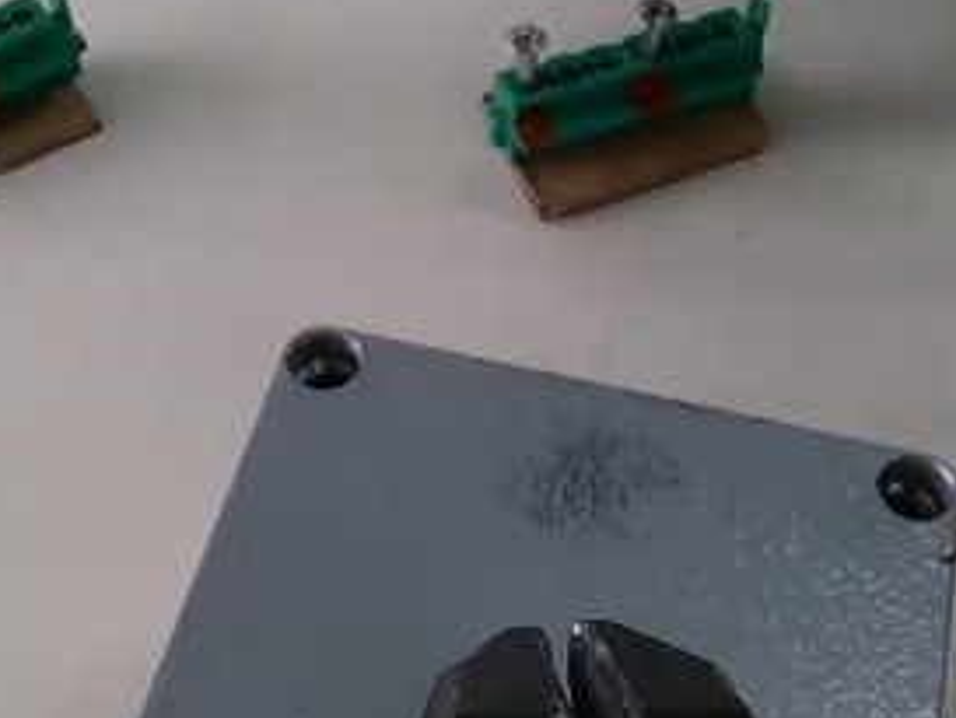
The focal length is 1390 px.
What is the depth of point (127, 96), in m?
0.244
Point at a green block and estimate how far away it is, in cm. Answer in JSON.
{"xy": [604, 92], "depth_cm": 22.4}
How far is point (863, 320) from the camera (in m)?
0.220
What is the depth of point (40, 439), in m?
0.209
